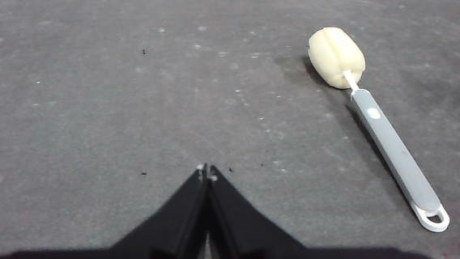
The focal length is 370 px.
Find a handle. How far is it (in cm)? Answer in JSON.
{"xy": [419, 193], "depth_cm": 27.5}
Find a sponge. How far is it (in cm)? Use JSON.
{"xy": [334, 54], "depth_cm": 41.2}
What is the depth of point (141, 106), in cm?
38.9
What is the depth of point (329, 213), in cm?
27.2
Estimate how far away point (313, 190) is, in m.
0.291
